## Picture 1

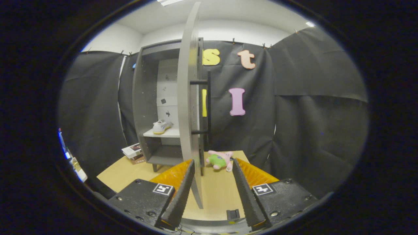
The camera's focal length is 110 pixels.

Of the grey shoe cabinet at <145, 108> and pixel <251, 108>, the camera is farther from pixel <251, 108>.
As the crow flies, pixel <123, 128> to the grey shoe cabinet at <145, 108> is seventy-four centimetres.
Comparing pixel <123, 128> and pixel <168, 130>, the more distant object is pixel <123, 128>.
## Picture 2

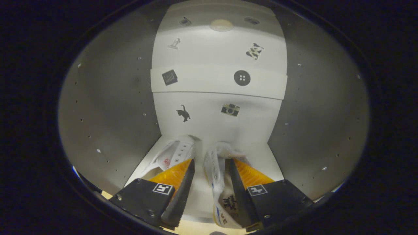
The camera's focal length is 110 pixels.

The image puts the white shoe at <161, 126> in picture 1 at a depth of fifty-six centimetres.
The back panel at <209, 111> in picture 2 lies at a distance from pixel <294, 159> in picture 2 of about twenty-three centimetres.
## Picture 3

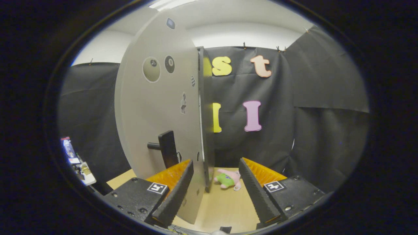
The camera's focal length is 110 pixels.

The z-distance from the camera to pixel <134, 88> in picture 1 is forty-four centimetres.
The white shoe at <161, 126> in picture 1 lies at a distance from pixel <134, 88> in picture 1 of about thirty centimetres.
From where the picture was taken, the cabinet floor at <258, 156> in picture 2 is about twenty-three centimetres away.
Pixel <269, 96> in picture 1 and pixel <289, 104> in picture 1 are twenty-four centimetres apart.
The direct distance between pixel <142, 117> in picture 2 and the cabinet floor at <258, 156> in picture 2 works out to thirty centimetres.
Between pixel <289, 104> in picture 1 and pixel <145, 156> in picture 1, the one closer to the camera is pixel <145, 156> in picture 1.
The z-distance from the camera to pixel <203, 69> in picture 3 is forty centimetres.
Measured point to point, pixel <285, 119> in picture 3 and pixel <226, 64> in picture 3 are seventy-eight centimetres apart.
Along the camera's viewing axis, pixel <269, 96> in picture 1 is ninety-four centimetres out.
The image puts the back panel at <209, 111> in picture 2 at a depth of twenty-four centimetres.
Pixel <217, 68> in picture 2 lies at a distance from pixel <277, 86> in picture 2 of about fifteen centimetres.
